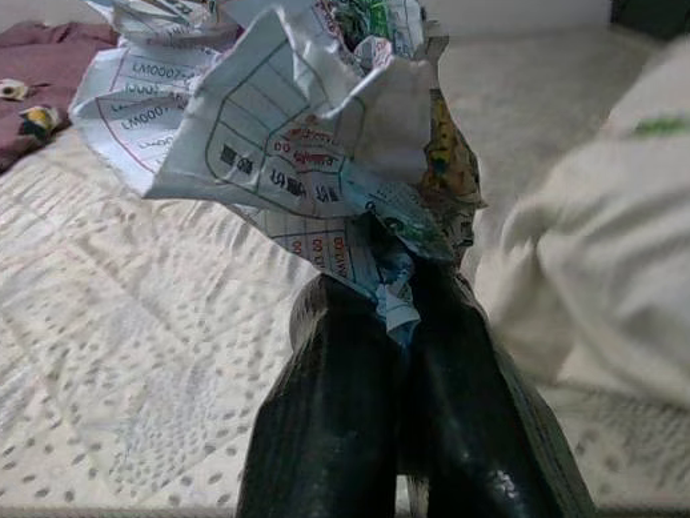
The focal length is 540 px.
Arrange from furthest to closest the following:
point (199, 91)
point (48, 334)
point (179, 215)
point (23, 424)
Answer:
1. point (179, 215)
2. point (48, 334)
3. point (23, 424)
4. point (199, 91)

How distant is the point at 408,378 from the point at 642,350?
1.036ft

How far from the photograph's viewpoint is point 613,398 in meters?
0.34

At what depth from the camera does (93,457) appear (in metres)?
0.34

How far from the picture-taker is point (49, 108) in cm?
103.4

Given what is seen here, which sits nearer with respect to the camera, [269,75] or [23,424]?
[269,75]

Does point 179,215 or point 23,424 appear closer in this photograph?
point 23,424

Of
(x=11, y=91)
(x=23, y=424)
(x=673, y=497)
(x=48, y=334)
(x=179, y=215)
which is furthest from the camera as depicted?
(x=11, y=91)

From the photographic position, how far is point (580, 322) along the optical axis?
34.9 centimetres

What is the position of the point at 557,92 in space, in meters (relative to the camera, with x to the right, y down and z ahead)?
(0.365, -0.286, 0.926)

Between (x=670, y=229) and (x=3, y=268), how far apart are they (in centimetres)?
61.5

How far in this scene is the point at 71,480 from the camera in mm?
327

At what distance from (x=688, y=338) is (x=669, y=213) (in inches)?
2.85

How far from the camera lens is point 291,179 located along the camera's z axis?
2.72 inches

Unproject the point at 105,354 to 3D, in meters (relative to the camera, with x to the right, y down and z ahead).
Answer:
(-0.189, 0.076, 0.427)

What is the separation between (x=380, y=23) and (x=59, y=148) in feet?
3.33

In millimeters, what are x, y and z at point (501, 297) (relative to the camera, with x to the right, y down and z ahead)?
(99, 25, 345)

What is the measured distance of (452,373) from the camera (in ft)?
0.20

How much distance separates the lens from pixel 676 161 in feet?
1.08

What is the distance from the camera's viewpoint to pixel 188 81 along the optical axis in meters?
0.08

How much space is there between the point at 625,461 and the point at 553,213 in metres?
0.15

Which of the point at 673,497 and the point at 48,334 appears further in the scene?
the point at 48,334

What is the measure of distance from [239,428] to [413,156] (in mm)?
311
